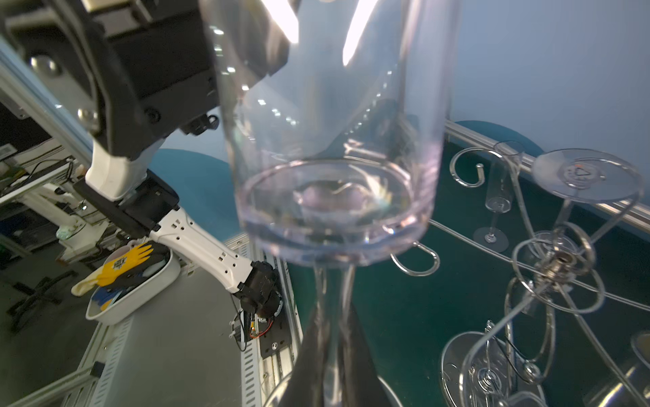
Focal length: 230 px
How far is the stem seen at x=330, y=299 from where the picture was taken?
The depth is 9.1 centimetres.
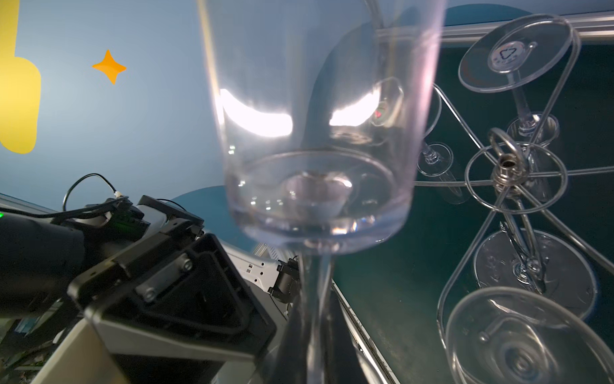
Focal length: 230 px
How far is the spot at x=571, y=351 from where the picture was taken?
The depth is 11.6 centimetres.
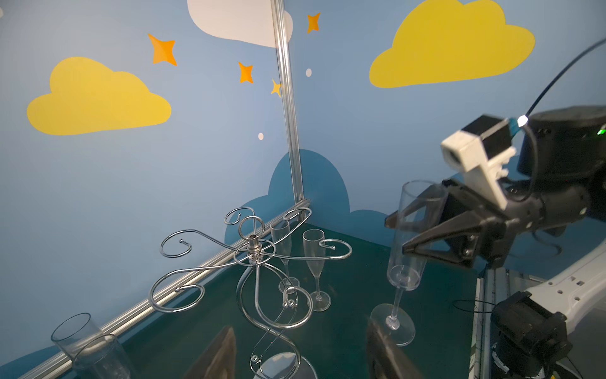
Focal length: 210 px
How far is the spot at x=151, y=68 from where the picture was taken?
The depth is 50.6 centimetres.
